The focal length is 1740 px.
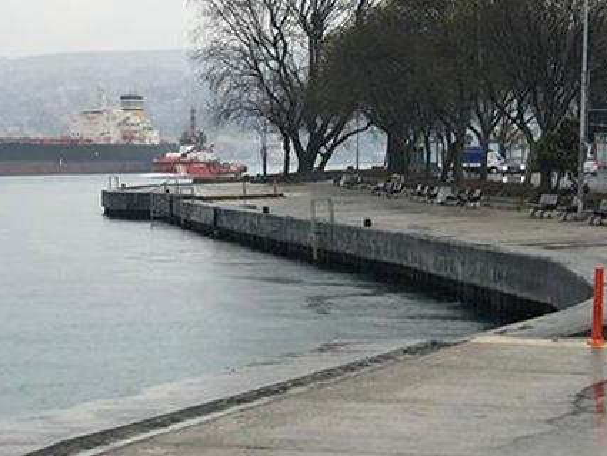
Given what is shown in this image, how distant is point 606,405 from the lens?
14.9m

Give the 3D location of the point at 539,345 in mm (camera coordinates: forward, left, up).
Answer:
(19786, -2687, -1335)

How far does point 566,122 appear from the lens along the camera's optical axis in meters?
62.5

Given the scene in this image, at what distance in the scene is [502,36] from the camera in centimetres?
6554

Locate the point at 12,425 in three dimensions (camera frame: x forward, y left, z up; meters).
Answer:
(14.88, 2.49, -1.68)

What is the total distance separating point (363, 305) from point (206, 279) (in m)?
11.0

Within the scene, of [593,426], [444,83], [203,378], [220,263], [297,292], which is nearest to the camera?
[593,426]

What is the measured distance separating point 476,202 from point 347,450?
171 ft

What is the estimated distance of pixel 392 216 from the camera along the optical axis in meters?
61.8

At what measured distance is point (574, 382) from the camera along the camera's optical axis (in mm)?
16476

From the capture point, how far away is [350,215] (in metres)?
65.0

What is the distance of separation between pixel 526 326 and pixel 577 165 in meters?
37.2

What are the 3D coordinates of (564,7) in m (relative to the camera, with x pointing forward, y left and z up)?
(65.86, -9.95, 8.37)

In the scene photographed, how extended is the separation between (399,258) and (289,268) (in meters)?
8.58

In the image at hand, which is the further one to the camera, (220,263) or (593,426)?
(220,263)

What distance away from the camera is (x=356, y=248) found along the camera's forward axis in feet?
178

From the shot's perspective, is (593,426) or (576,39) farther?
(576,39)

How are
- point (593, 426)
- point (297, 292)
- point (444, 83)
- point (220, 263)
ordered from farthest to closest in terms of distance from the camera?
1. point (444, 83)
2. point (220, 263)
3. point (297, 292)
4. point (593, 426)

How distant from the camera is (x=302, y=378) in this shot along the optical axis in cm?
1730

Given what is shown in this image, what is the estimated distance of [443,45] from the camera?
71.4 m

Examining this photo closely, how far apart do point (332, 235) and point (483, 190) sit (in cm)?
1241

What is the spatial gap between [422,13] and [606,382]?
6145cm

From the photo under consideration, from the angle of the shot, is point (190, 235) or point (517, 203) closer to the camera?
point (517, 203)
